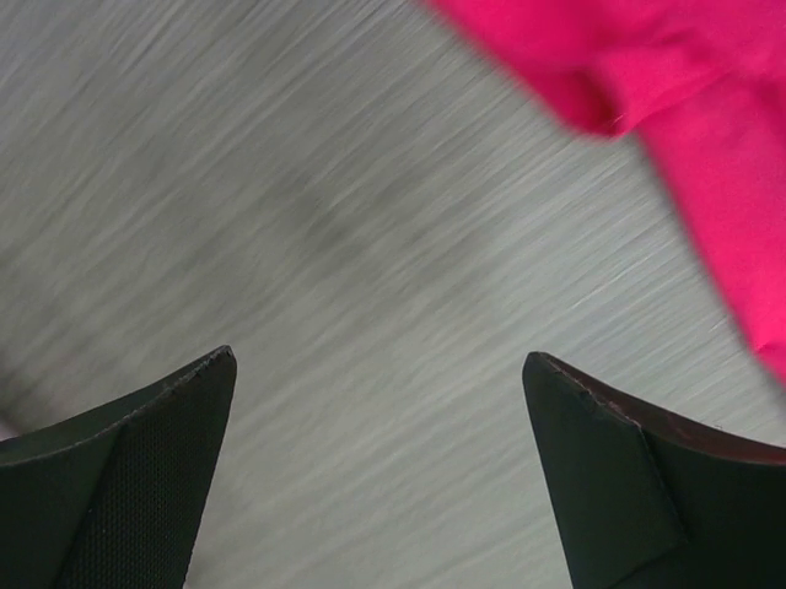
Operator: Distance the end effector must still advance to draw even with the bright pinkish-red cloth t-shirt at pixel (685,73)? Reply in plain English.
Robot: For the fingertips to be even with the bright pinkish-red cloth t-shirt at pixel (685,73), the arm must advance 0.108 m.
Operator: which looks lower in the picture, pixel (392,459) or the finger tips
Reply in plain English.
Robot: In the picture, pixel (392,459) appears lower than the finger tips.
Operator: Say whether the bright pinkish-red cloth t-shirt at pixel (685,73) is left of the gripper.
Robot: nope
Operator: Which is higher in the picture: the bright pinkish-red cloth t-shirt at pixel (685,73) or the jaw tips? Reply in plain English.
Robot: In the picture, the bright pinkish-red cloth t-shirt at pixel (685,73) appears higher than the jaw tips.
